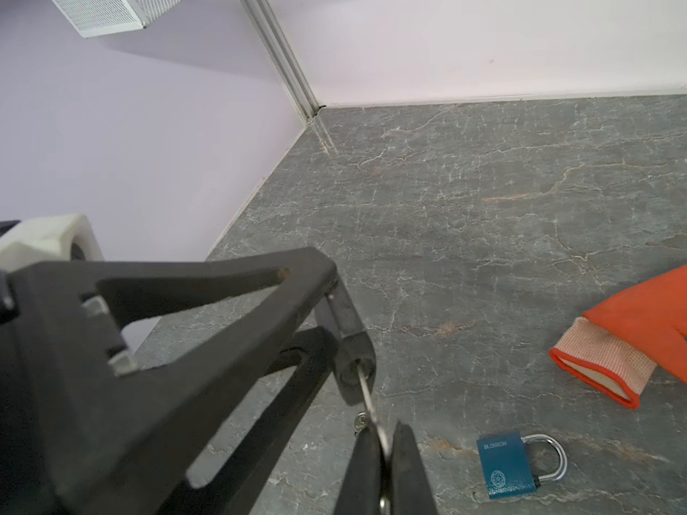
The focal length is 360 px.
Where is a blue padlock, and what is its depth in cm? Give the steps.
Position in the image: (510, 478)
Endpoints: (483, 470), (564, 451)
Size in the image = √((564 - 483)² + (470 - 451)²) = 83 px
Actual size ≈ 6.3 cm
Depth = focal length × actual size / size in the image = 360 × 6.3 / 83 = 27.3 cm
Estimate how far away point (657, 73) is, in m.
0.468
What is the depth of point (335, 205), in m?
0.552
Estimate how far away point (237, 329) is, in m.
0.089
